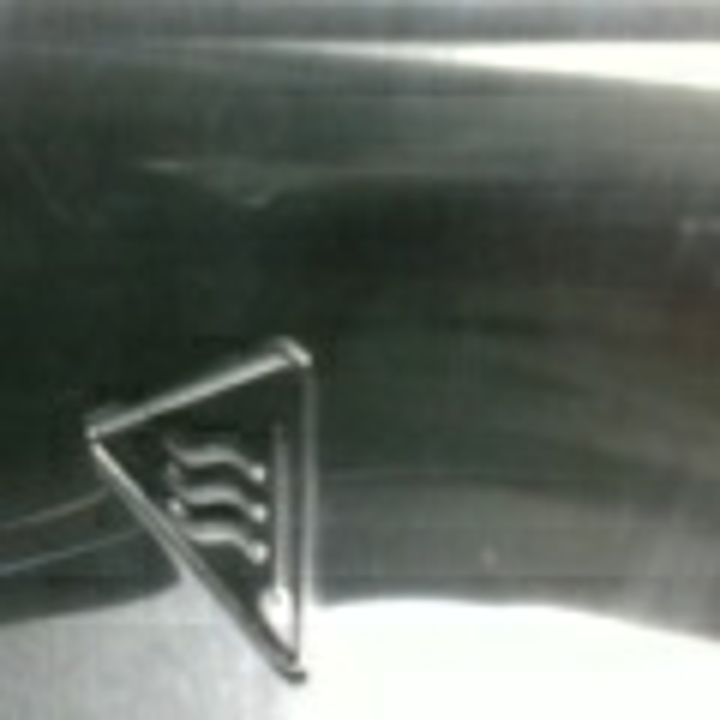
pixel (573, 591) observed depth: 6.5 cm
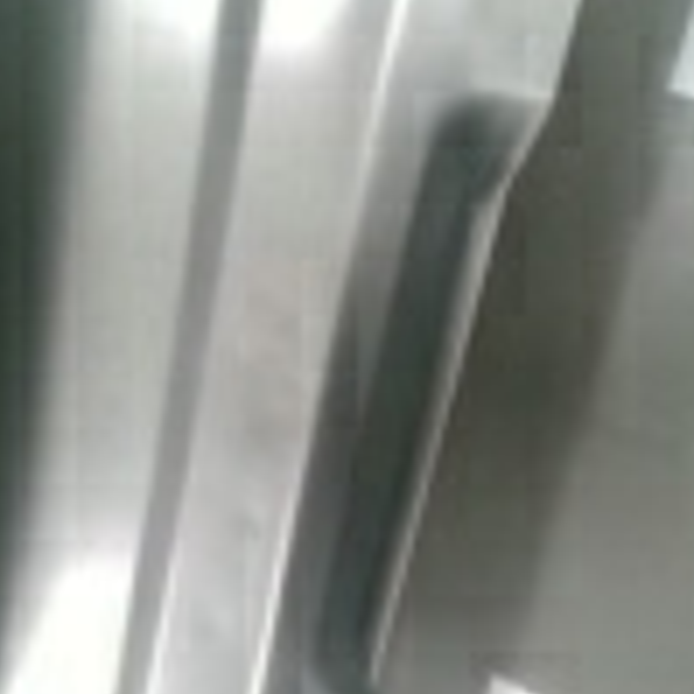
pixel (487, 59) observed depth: 14.4 cm
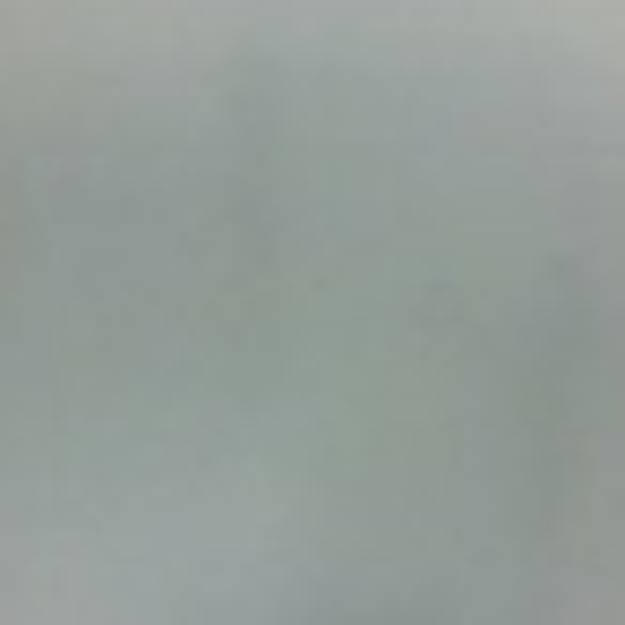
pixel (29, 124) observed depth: 31.5 cm
